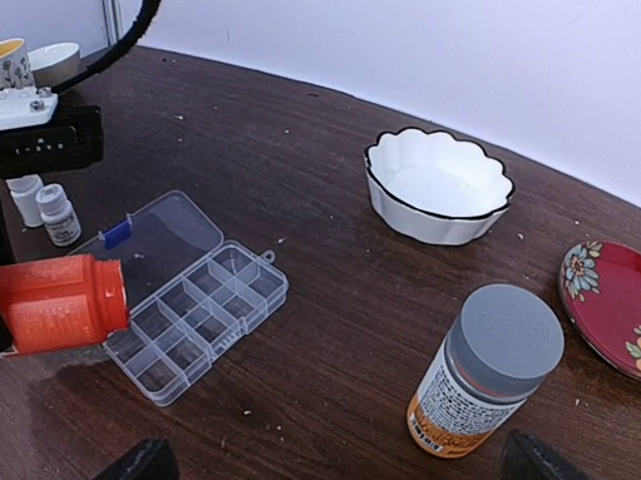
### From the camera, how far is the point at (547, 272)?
around 0.346 m

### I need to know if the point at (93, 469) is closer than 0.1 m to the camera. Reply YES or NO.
NO

